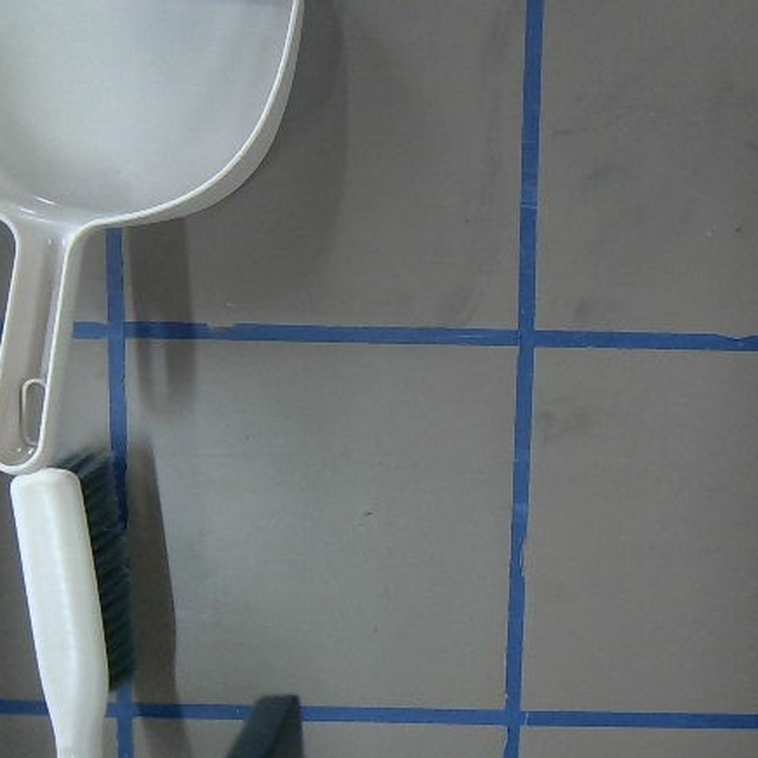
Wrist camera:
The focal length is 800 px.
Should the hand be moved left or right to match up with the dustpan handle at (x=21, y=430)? left
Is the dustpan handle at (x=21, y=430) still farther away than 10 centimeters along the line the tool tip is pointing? yep
